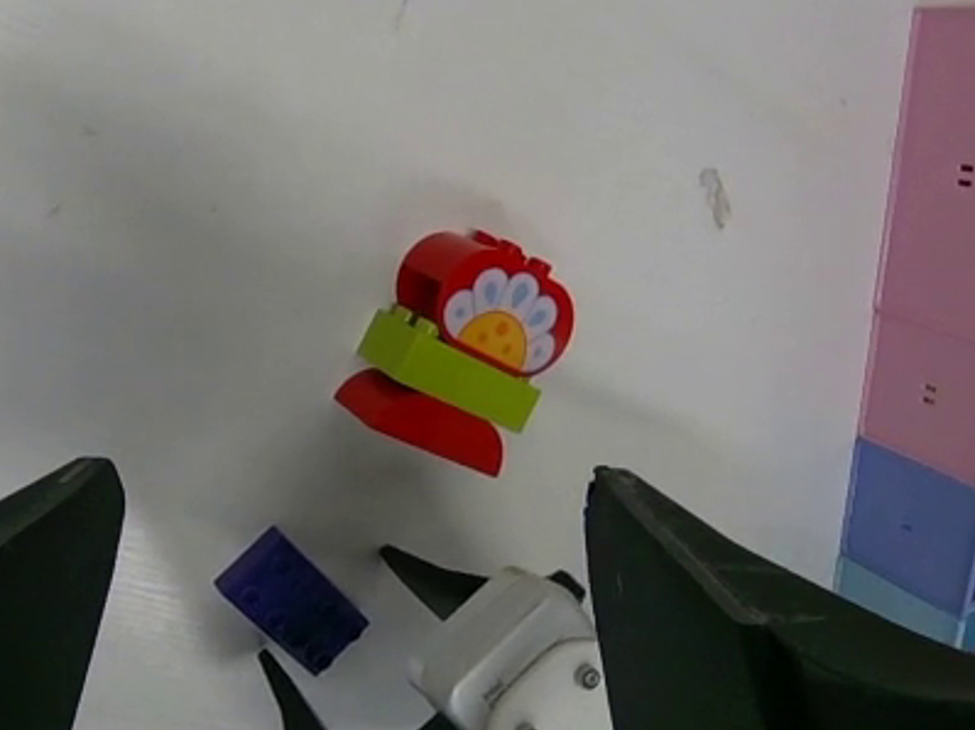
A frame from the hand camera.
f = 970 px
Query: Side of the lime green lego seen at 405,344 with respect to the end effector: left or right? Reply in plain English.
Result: Right, judging by the image.
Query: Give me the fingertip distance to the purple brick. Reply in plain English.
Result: Something like 0.228 metres.
